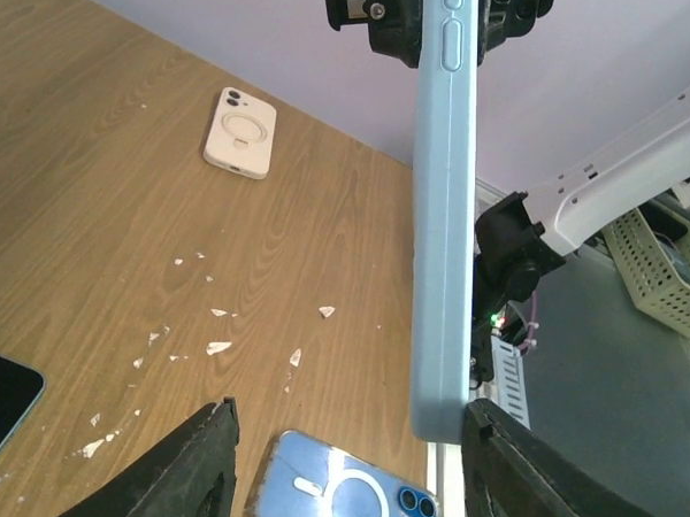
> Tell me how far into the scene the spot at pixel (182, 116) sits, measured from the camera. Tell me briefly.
53.9 cm.
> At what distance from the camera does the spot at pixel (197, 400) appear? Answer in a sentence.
The depth is 34.2 cm.
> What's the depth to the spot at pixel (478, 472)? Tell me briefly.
About 8.5 cm from the camera.
